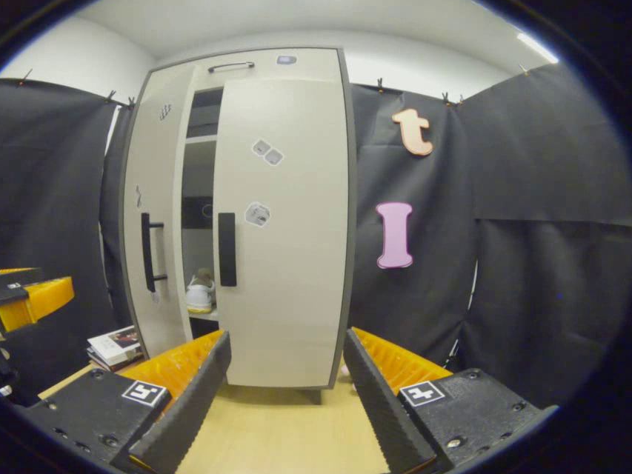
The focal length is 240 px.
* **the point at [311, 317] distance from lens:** 466 millimeters
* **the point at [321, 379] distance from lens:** 494 millimeters
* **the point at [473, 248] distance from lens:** 984 millimeters
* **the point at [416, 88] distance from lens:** 973 millimeters
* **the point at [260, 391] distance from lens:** 562 millimeters
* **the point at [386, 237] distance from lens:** 1023 millimeters
